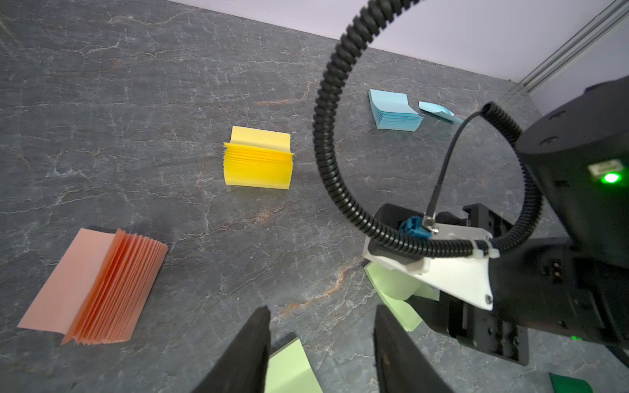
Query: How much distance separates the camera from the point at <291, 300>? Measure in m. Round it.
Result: Looks like 0.23 m.
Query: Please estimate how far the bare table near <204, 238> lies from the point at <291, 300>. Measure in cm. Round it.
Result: Roughly 11 cm.
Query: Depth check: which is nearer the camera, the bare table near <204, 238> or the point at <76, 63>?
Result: Should be the bare table near <204, 238>.
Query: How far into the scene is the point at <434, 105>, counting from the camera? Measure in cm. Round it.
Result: The point at <434, 105> sits about 43 cm away.
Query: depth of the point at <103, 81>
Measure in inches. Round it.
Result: Estimated at 11 in.
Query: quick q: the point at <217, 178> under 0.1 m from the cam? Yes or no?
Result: No.
